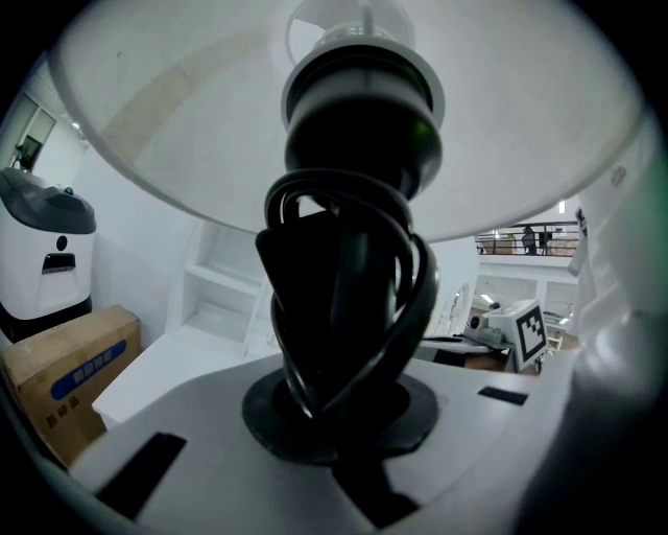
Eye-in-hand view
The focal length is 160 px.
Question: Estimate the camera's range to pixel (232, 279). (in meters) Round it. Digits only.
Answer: 0.50

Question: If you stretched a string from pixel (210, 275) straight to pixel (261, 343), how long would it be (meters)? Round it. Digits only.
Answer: 0.38

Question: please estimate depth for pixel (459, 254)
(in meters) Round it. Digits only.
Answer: 1.46

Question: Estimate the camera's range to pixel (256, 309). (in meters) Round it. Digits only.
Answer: 0.50

